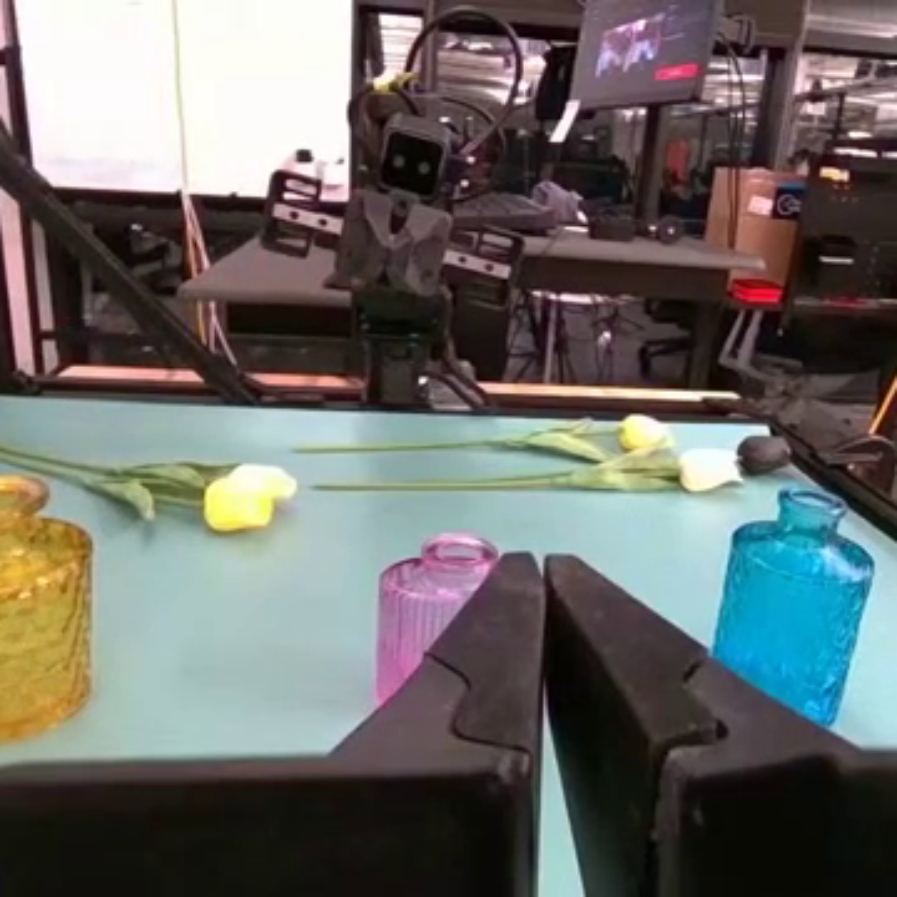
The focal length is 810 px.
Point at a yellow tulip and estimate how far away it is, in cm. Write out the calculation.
Location: (240, 502)
Edges: (205, 504), (272, 504)
Apparent size = 272 − 205 = 67 px
Actual size ≈ 4.2 cm
Depth = focal length × actual size ÷ apparent size = 810 × 4.2 ÷ 67 = 50.8 cm
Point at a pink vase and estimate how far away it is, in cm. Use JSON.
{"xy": [432, 581], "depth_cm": 34.6}
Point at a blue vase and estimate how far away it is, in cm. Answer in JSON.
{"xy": [798, 581], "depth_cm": 35.7}
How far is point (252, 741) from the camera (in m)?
0.348
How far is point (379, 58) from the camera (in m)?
3.178
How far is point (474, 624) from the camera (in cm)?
8.1
